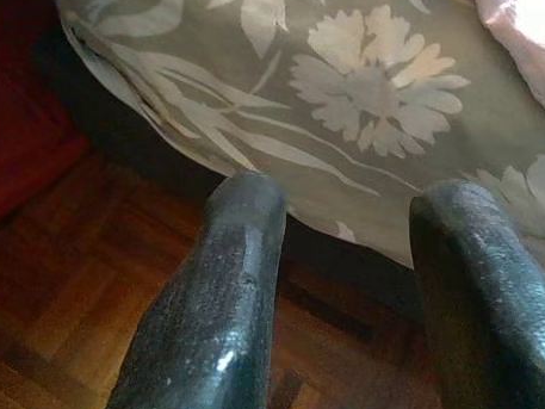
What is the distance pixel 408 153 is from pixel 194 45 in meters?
0.16

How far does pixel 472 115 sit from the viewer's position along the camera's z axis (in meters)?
0.27

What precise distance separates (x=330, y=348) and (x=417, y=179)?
35.5 cm

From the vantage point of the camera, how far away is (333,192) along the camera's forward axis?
37.5 centimetres

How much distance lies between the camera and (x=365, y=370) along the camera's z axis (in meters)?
0.60

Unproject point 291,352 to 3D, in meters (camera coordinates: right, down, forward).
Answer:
(0.025, 0.186, 0.615)

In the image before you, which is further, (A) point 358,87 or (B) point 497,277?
(A) point 358,87

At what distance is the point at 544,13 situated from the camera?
0.23 metres

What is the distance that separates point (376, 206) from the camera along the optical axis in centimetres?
37.0

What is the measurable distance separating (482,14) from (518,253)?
0.751 feet

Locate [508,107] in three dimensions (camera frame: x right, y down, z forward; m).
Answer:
(0.132, -0.054, 0.256)

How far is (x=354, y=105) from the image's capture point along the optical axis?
30.3 centimetres

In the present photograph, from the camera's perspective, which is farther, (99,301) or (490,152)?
(99,301)

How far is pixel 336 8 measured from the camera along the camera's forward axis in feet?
0.93

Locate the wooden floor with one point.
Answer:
[35,309]

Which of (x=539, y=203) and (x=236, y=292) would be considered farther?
(x=539, y=203)

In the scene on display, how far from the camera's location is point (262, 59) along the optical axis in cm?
31.4

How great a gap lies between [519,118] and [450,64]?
0.05m
